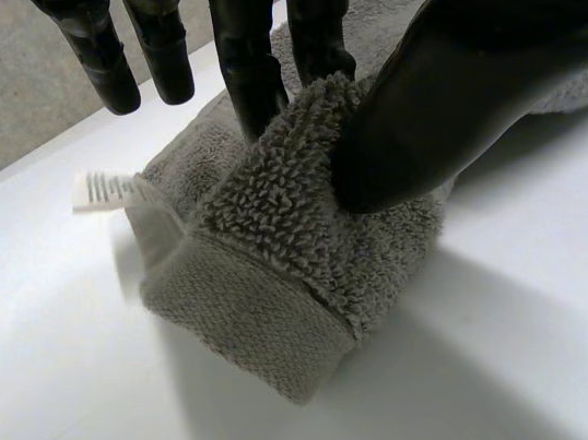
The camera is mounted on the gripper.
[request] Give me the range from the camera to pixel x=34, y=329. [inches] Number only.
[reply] 9.0
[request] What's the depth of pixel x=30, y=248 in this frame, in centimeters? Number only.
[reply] 30.7
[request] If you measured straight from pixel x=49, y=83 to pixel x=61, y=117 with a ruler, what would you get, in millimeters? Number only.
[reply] 44
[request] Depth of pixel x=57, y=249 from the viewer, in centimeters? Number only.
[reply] 28.6
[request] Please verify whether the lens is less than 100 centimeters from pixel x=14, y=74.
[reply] yep
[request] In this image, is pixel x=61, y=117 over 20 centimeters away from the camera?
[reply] yep
